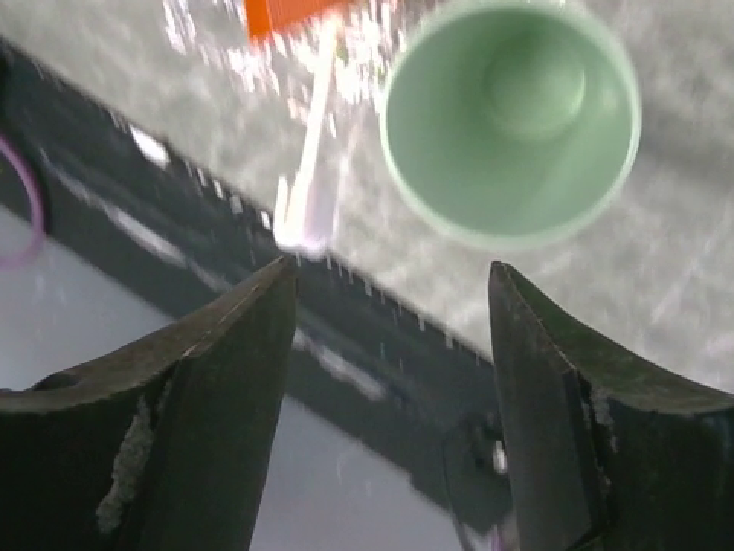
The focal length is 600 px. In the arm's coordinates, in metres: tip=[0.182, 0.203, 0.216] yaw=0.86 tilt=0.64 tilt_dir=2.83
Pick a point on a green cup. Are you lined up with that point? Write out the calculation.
Green cup: at (510, 121)
Where the gripper would land if lowered straight down: (479, 167)
Error right in the picture ≈ 0.002 m
Error up in the picture ≈ 0.008 m
Picture right, in the arm's axes = (cos(yaw), sin(yaw)) = (cos(0.86), sin(0.86)) = (0.652, 0.758)
Picture up, in the arm's axes = (-sin(yaw), cos(yaw)) = (-0.758, 0.652)
Move = error right × picture right + error up × picture up = 0.002 × (0.652, 0.758) + 0.008 × (-0.758, 0.652) = (-0.005, 0.007) m
Goal = tip + move = (0.182, 0.203) + (-0.005, 0.007) = (0.177, 0.210) m
Distance to move = √((-0.005)² + 0.007²) = 0.009 m
Lined up (within 0.02 m)? 0.009 < 0.02, so yes
